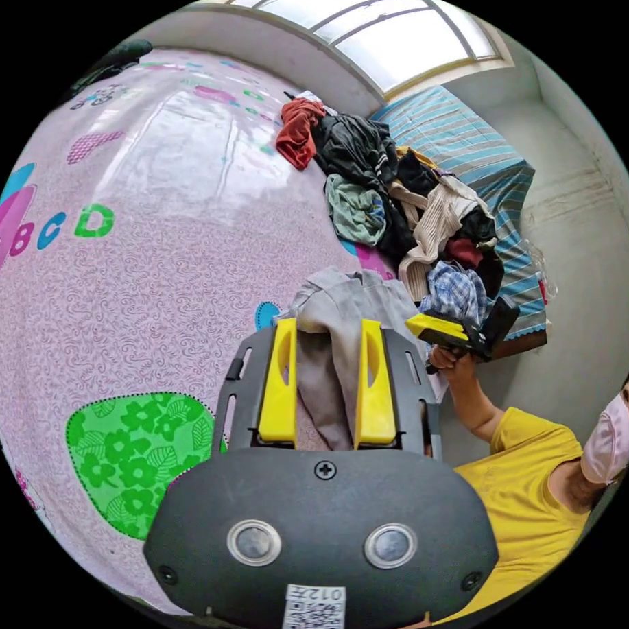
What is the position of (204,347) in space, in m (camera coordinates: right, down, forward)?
(-0.092, 0.027, 0.145)

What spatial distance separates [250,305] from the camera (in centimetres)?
18.7

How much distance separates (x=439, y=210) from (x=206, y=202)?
70.9 centimetres

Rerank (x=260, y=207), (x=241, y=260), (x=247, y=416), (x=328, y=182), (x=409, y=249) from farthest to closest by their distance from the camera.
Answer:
1. (x=409, y=249)
2. (x=328, y=182)
3. (x=260, y=207)
4. (x=241, y=260)
5. (x=247, y=416)

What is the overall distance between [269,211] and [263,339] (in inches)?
8.68

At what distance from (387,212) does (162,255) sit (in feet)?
1.60

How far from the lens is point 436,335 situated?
218 mm

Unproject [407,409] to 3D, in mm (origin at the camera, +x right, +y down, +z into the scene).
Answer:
(37, 37, 66)

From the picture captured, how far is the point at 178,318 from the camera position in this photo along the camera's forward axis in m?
0.14

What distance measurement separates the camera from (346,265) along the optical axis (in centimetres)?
33.9

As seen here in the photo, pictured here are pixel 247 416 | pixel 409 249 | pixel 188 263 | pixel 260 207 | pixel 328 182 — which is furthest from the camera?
pixel 409 249

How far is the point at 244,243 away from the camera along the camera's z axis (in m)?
0.21

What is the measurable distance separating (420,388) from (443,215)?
73.8cm

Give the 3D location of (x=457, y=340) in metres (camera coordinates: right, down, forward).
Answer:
(0.190, 0.033, 0.213)

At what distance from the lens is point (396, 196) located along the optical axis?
554mm

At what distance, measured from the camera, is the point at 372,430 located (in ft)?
0.20

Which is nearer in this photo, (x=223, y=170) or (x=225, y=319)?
(x=225, y=319)

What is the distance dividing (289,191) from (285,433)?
351mm

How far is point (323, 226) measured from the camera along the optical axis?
0.33 m

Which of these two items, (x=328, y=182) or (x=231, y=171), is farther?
(x=328, y=182)

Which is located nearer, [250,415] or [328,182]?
[250,415]

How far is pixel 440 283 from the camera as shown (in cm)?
49.2

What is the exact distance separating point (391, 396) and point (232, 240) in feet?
0.69
